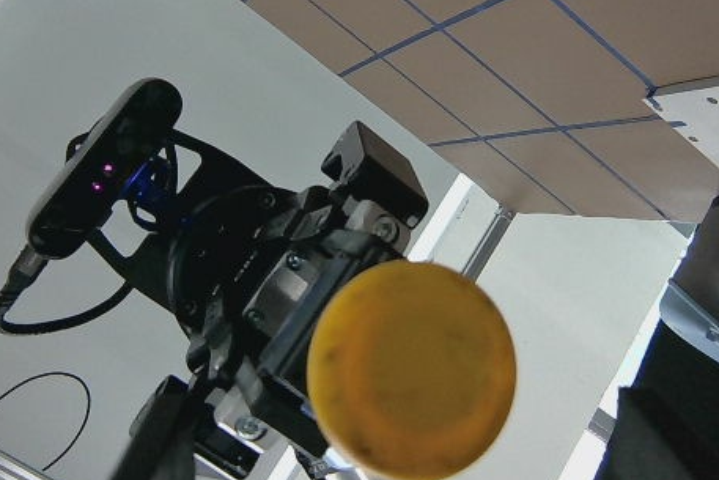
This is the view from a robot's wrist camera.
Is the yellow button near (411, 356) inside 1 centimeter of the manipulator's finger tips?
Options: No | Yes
No
